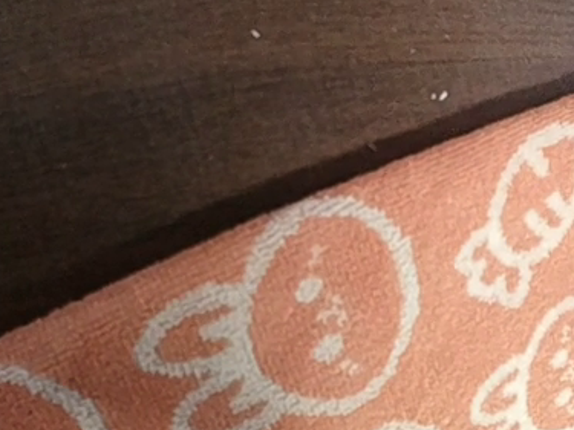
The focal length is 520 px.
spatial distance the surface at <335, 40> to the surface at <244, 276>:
6cm
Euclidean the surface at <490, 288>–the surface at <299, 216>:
6cm
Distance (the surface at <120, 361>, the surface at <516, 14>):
16cm
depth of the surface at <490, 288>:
13cm
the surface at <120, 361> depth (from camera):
10cm
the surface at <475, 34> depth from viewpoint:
14cm
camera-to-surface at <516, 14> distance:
15cm
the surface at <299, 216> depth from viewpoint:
11cm
